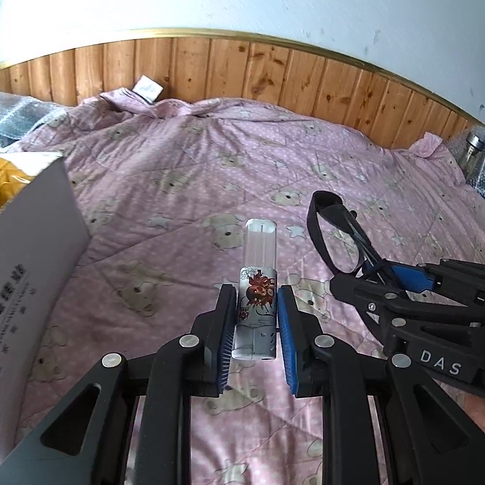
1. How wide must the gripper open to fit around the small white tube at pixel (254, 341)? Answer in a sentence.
The width across the small white tube at pixel (254, 341) works out to 1.8 cm.
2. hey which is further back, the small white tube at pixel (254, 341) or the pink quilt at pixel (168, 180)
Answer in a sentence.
Of the small white tube at pixel (254, 341) and the pink quilt at pixel (168, 180), the camera is farther from the pink quilt.
